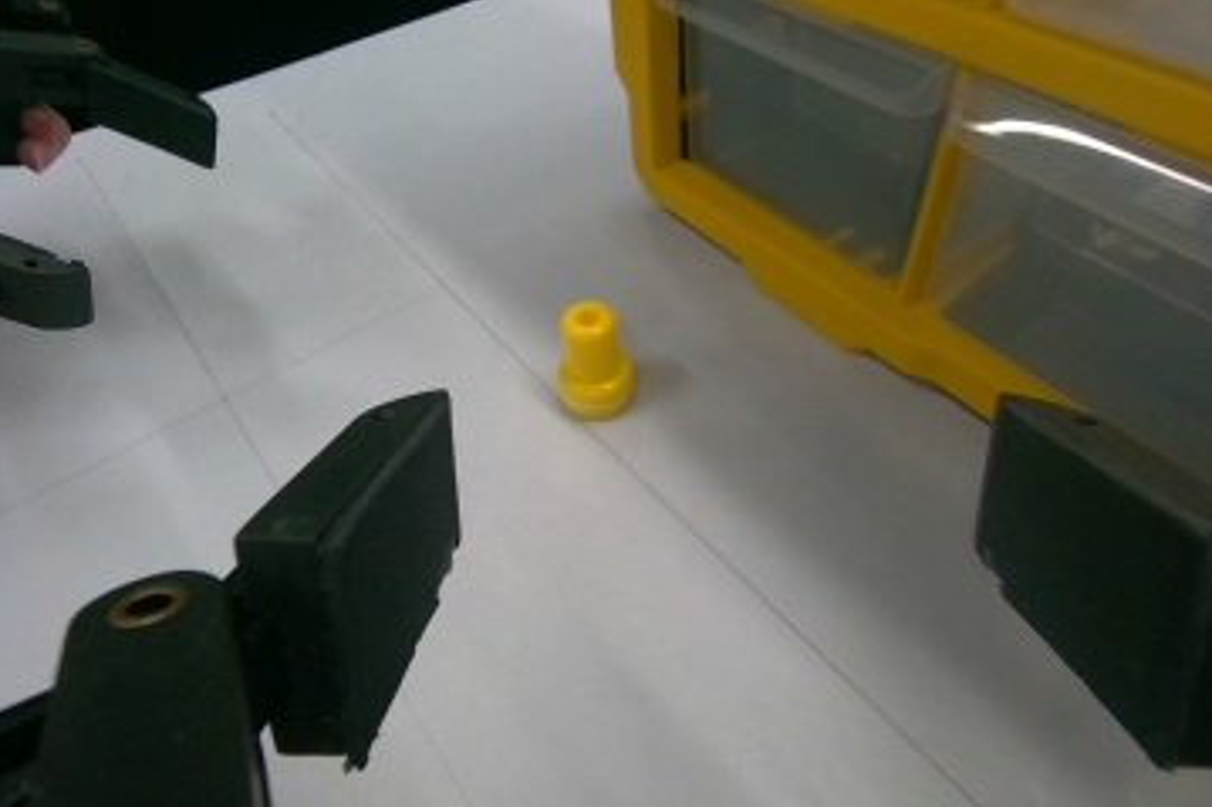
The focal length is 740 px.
At full length, the small yellow plug measures close to 1.6 in.
The real-world width of the small yellow plug is close to 1.0 in.
